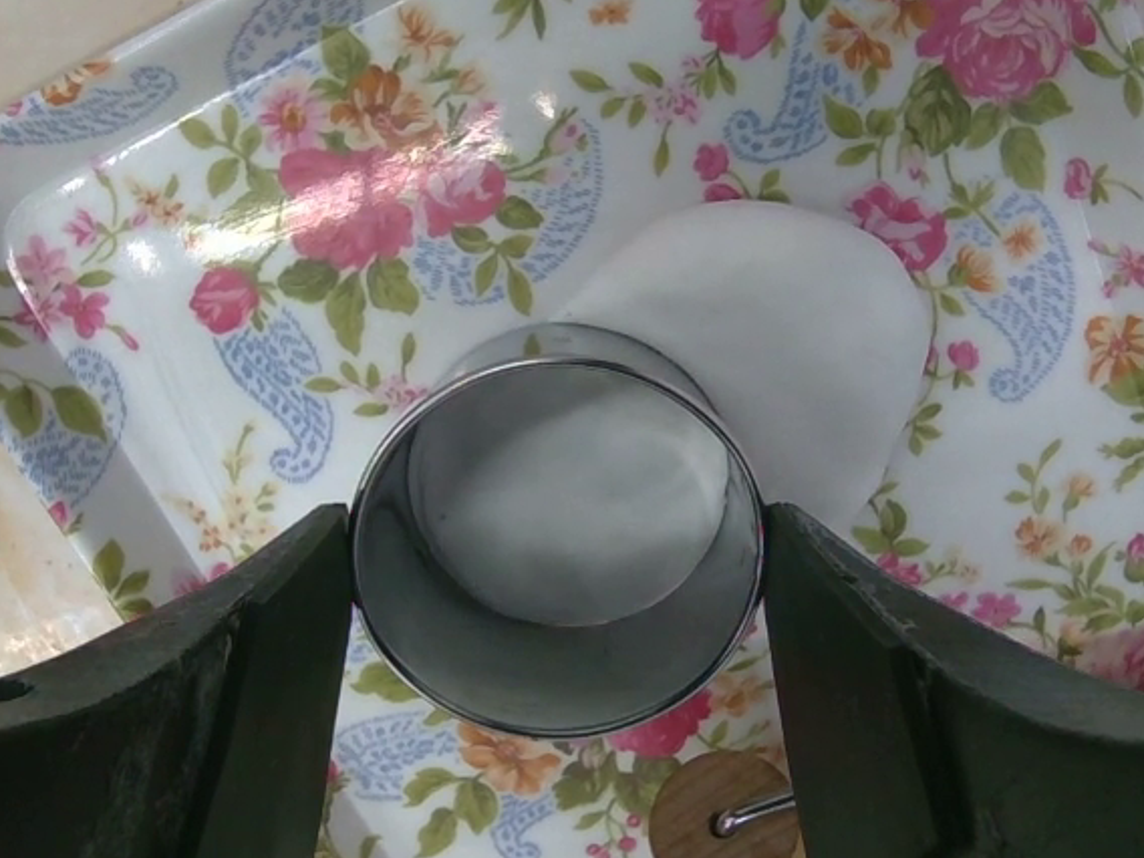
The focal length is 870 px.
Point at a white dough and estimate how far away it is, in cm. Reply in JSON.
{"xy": [750, 287], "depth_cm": 15.9}
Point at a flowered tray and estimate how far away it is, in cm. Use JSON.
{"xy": [313, 190], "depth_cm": 16.2}
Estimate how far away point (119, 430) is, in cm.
17.6
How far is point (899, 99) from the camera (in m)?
0.158
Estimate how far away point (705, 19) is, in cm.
15.4
